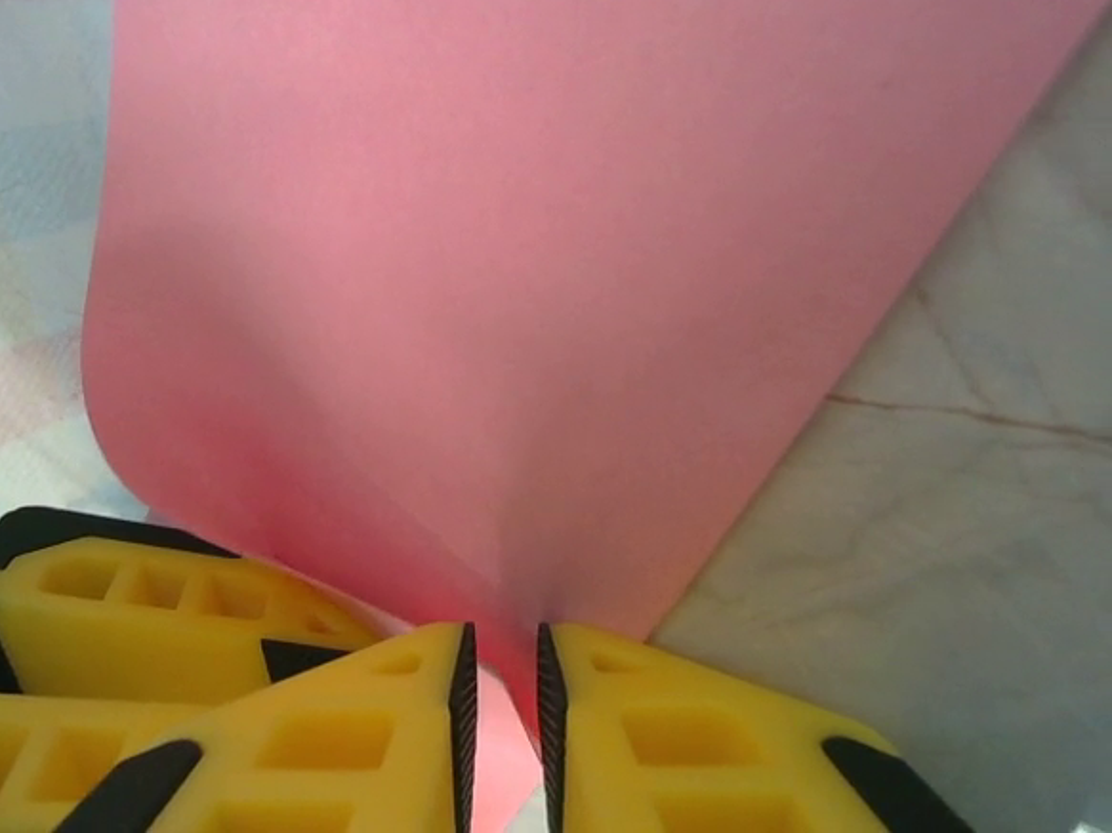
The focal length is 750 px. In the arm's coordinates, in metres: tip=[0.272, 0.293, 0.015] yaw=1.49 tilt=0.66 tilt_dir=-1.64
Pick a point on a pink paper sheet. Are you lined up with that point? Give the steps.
Pink paper sheet: at (510, 223)
Where the gripper would land if lowered vertically: (526, 640)
Gap right in the image ≈ -0.001 m
Gap up in the image ≈ 0.054 m
Image right, in the arm's axes = (cos(yaw), sin(yaw)) = (cos(1.49), sin(1.49)) = (0.081, 0.997)
Image up, in the arm's axes = (-sin(yaw), cos(yaw)) = (-0.997, 0.081)
Move = gap right * image right + gap up * image up = -0.001 * (0.081, 0.997) + 0.054 * (-0.997, 0.081) = (-0.054, 0.003) m
Target = tip + move = (0.272, 0.293) + (-0.054, 0.003) = (0.218, 0.296) m
Distance to move = sqrt((-0.054)^2 + 0.003^2) = 0.054 m
Lined up (within 0.02 m)? 0.054 >= 0.02, so no
